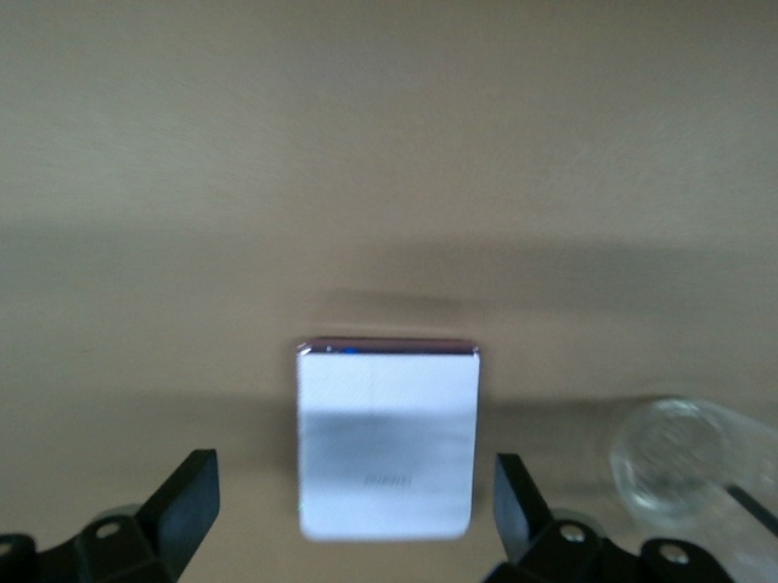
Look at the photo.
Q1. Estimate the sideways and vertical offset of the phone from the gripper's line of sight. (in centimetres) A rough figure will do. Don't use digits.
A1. Right: one centimetre, up: one centimetre

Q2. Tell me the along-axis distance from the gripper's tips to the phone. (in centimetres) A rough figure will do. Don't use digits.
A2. Four centimetres

